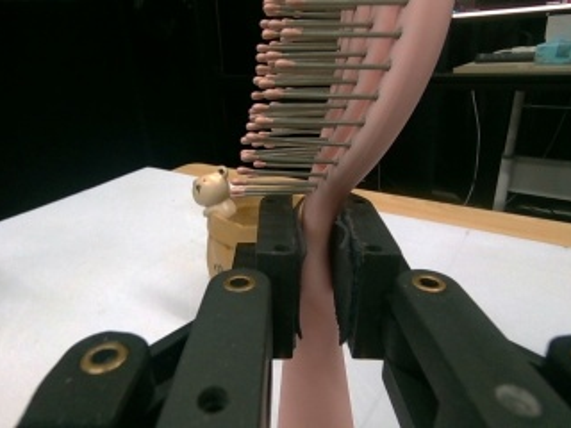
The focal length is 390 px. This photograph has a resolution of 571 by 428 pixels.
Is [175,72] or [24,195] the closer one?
[24,195]

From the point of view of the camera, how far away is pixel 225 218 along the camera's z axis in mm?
269

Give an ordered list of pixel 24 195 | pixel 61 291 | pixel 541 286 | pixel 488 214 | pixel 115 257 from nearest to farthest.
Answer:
pixel 541 286 < pixel 61 291 < pixel 115 257 < pixel 488 214 < pixel 24 195

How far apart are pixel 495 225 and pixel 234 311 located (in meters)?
0.43

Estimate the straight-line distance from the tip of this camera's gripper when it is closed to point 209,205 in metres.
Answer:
0.17

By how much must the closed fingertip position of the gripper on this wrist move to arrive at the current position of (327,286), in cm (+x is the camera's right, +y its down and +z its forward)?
(0.3, 1.2, -1.4)

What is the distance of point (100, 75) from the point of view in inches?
47.49

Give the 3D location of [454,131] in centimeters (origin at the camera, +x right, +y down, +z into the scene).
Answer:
(69.8, -34.4, 161.0)

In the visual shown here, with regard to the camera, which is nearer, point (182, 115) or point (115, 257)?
point (115, 257)

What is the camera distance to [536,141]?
1.46m

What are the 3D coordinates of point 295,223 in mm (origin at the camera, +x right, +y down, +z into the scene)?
(2, 2, 93)

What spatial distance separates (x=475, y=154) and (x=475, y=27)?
0.48 metres

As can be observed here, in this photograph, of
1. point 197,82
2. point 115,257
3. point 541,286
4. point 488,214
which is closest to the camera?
point 541,286

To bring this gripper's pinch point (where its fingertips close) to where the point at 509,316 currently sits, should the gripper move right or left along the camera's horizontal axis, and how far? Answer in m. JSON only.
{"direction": "right", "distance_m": 0.147}

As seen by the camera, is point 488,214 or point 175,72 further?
point 175,72

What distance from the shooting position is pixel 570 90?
35.32 inches

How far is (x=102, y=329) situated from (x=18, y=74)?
1041mm

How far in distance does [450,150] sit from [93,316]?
1.63 m

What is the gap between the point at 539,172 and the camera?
146.6 cm

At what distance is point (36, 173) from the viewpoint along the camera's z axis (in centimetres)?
111.5

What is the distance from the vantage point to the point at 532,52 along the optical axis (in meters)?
1.20

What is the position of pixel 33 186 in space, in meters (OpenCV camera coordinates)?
(-0.735, -0.081, 1.113)

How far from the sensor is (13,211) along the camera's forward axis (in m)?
1.09

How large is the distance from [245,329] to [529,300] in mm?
291

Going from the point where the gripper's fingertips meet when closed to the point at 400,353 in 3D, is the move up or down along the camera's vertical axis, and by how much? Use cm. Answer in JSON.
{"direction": "down", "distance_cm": 2.0}

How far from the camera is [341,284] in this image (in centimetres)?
9.0

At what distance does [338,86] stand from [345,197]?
2.6 cm
